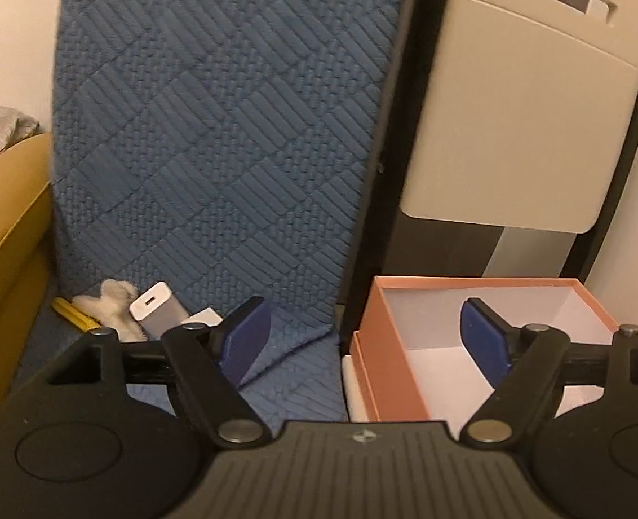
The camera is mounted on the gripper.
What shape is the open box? Rectangular, with an open top
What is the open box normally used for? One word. Storage
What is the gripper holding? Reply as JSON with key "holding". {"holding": null}
Please tell me the depth of the beige folding panel seen at (525, 79) as seen from the camera. (Unit: centimetres) Answer in a sentence. The z-distance from the camera to the beige folding panel seen at (525, 79) is 40.1 centimetres.
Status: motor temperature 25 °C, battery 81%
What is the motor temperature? The motor temperature is 25 °C.
